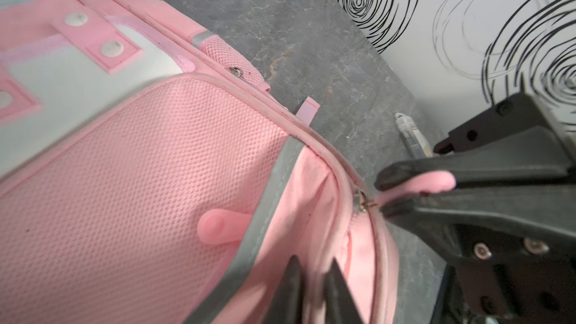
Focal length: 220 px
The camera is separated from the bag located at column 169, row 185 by 116mm.
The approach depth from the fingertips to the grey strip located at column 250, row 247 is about 8mm.
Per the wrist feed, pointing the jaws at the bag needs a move up.
